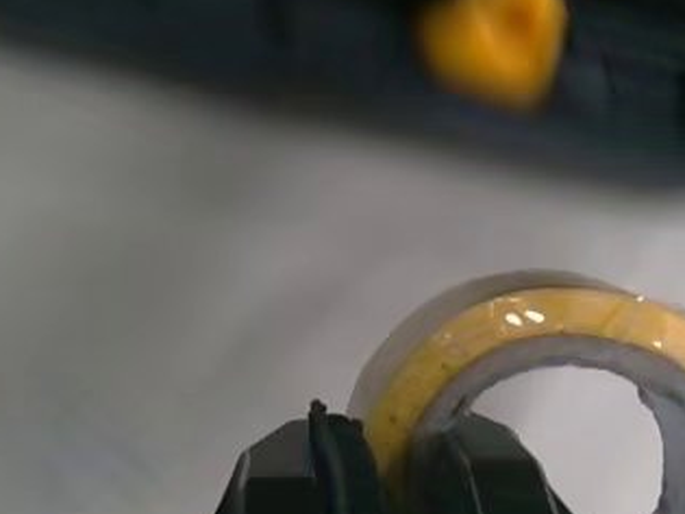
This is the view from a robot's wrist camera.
**Identify whichever of the yellow tape roll located at (581, 327) and the point at (212, 308) lies farther from the camera.**
the point at (212, 308)

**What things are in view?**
A roll of tape, black gripper fingers, a blurry orange-yellow object and a dark object sit over a grey surface.

**Identify the one closer to the camera: the point at (201, 356) or the point at (594, 306).**
the point at (594, 306)

**In the actual world, the yellow tape roll located at (581, 327) is how far from the point at (225, 279)? Round it. Spell it out.**
eight centimetres

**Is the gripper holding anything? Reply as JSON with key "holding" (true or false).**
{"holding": true}

**What's the camera depth reading for the point at (66, 443)? Round it. Spell it out.**
fifteen centimetres

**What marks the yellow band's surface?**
Shiny highlights and small specks

